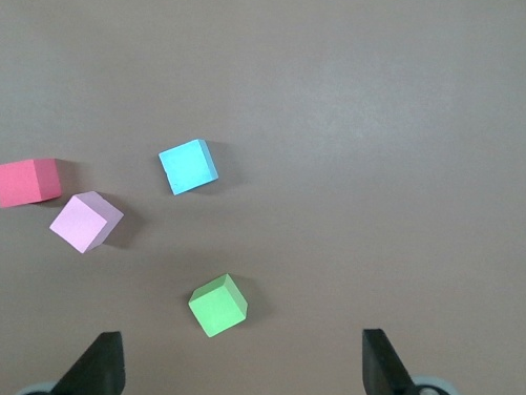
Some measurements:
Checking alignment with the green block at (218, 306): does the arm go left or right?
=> left
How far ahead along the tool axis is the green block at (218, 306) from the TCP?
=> about 394mm
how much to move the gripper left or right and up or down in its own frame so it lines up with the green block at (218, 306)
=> left: 59mm / down: 154mm
